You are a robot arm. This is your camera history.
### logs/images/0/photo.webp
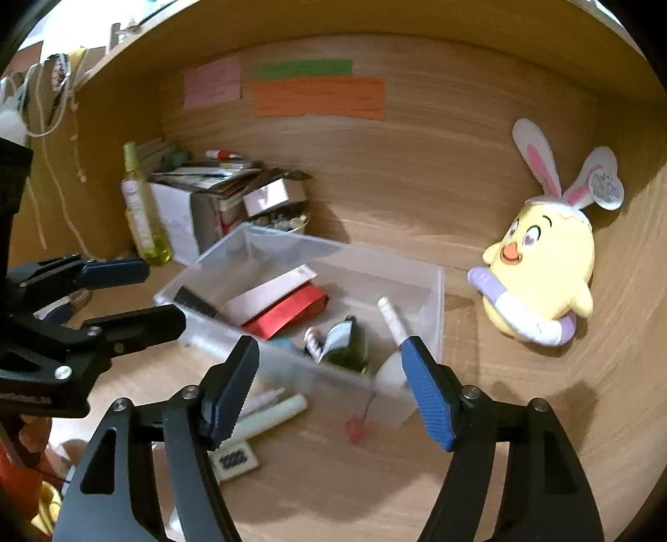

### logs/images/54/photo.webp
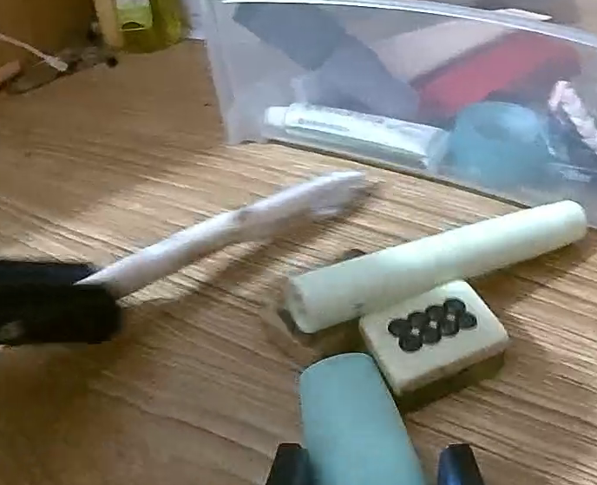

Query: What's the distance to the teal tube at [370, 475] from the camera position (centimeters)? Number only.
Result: 10.4
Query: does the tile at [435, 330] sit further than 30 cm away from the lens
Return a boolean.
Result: False
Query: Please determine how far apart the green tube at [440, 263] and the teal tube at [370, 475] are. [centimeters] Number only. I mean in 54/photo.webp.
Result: 6.6
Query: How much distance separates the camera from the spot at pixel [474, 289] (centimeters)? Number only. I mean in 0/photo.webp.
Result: 34.9
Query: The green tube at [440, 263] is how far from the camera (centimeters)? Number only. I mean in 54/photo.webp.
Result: 14.7
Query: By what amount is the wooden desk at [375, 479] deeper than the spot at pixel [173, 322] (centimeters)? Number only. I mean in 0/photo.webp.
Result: 5.3
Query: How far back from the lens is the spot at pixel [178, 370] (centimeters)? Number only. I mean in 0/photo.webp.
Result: 23.4
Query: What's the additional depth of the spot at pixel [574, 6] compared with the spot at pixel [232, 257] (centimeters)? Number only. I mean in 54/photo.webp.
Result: 6.4
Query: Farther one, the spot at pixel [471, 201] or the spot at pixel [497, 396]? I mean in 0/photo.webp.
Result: spot at pixel [471, 201]
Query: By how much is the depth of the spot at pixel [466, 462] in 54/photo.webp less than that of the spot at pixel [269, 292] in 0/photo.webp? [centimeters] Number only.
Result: 19.2
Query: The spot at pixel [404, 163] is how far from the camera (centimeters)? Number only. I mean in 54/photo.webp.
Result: 21.7
